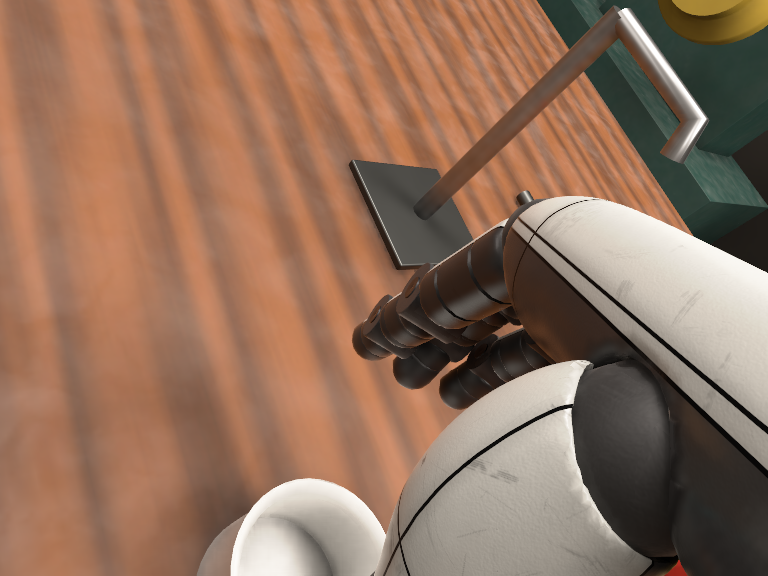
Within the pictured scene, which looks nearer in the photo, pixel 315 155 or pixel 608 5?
pixel 315 155

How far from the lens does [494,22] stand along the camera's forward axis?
957mm

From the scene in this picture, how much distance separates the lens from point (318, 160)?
1.723ft

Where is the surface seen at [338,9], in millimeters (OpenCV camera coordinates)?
(-50, -306, 686)

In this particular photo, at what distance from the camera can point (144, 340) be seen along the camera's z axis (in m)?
0.349

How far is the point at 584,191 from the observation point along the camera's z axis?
817mm

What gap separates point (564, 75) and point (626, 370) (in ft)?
1.268

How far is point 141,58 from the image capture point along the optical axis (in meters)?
0.466

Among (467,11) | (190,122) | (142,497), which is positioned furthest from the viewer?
(467,11)

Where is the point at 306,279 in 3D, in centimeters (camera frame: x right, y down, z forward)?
(-5.5, -0.6, 44.5)

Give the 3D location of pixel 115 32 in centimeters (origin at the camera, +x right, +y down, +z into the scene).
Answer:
(-20.0, -19.0, 46.4)

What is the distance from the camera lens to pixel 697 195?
168.5cm

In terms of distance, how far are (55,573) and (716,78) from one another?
2044 millimetres

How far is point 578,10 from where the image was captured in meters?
1.910

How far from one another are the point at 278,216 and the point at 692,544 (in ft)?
1.331

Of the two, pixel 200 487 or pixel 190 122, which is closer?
pixel 200 487

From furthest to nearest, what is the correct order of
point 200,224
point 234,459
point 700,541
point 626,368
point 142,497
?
point 200,224 > point 234,459 > point 142,497 > point 626,368 > point 700,541

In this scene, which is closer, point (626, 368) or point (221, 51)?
point (626, 368)

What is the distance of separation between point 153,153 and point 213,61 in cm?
13.1

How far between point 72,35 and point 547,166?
0.553 metres

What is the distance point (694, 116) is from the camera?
37.9cm

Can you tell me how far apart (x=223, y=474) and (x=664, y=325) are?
285 millimetres

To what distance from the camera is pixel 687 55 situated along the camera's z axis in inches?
73.81
